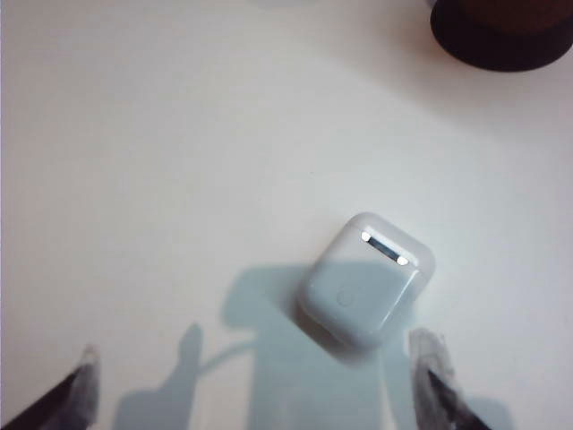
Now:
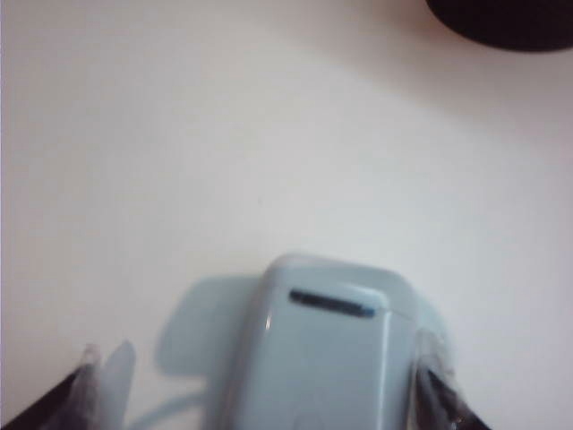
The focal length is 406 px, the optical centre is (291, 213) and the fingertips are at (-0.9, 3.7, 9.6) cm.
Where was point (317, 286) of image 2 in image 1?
[378, 235]
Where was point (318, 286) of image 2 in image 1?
[378, 235]
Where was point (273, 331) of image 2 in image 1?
[345, 251]
